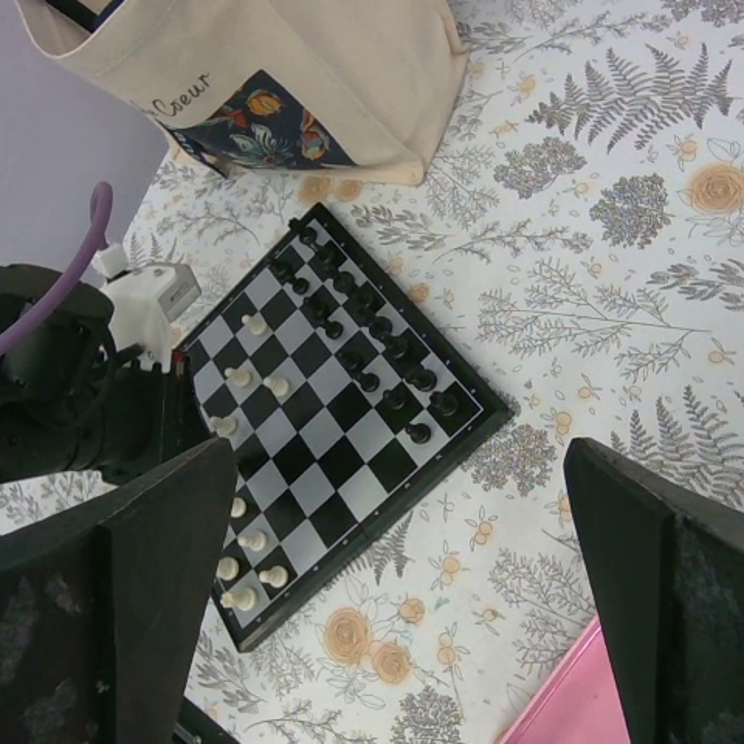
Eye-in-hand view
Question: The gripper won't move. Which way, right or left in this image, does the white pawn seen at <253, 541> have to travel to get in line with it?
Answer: right

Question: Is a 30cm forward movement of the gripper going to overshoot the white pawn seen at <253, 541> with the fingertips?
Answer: yes

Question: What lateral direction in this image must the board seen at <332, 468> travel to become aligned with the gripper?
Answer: right

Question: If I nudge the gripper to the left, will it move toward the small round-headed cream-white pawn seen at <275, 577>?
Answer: yes

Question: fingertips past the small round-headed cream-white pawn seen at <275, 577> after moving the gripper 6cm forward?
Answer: no

